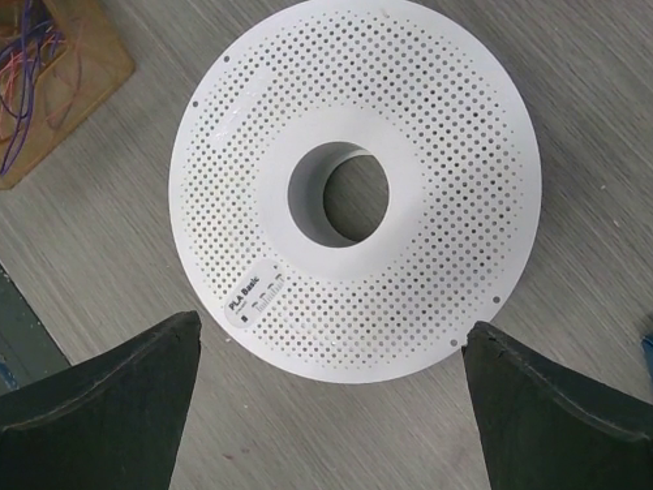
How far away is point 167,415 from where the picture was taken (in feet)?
0.406

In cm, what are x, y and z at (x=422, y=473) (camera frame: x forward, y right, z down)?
(32.6, 6.3, 15.0)

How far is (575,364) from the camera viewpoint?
29.5 cm

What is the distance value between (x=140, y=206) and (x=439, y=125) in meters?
0.234

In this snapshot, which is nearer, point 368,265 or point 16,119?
point 368,265

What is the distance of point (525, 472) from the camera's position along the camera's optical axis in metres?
0.099

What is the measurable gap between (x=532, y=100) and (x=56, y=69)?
0.949 ft

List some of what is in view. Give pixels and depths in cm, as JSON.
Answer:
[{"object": "round white perforated spool", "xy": [442, 216], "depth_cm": 25.0}]

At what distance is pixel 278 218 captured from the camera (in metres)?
0.276

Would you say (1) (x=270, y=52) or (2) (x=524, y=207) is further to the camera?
(1) (x=270, y=52)

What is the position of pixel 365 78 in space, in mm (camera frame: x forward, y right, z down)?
(257, 20, -83)

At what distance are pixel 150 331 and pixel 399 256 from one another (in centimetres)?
15.3

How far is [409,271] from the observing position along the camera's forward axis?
256mm

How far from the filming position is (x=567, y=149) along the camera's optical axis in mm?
291

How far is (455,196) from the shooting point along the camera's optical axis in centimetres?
24.7

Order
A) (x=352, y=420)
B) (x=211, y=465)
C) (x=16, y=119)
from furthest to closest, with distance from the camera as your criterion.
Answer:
(x=16, y=119) > (x=211, y=465) > (x=352, y=420)

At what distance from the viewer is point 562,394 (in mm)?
88

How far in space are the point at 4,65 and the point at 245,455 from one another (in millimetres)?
349
